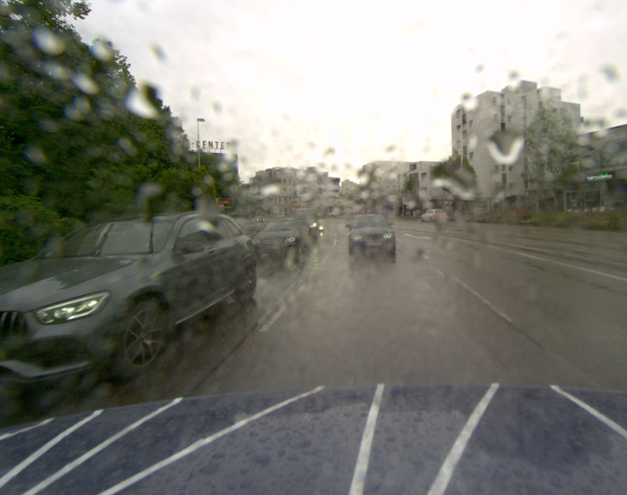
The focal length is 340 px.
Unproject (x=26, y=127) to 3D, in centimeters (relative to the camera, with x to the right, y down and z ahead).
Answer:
(-977, -433, 1394)

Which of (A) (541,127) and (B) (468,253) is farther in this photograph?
(A) (541,127)

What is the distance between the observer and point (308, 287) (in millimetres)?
7931

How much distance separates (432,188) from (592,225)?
43.0 metres

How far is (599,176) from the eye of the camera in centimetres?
2503

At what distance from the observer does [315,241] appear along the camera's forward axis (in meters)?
20.0

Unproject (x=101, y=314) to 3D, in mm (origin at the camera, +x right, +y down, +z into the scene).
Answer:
(-1755, 555, 3466)

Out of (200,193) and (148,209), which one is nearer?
(148,209)

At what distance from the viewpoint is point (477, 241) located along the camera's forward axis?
14.7 m

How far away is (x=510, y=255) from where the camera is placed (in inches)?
401

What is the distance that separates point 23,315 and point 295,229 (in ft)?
38.1

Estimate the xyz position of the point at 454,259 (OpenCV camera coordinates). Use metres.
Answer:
(4.56, 0.40, 10.19)

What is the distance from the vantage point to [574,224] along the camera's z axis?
55.8 ft

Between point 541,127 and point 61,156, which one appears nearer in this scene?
point 61,156

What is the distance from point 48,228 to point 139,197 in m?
4.20

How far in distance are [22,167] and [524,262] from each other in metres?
18.4

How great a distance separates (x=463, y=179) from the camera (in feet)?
131

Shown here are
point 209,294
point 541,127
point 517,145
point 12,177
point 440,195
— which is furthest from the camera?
point 440,195

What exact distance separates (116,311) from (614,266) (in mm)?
10132

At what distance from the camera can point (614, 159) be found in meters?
24.4

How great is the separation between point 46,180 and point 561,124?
1349 inches

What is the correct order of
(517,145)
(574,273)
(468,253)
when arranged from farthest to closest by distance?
(517,145)
(468,253)
(574,273)

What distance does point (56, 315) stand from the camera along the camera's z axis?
335 centimetres
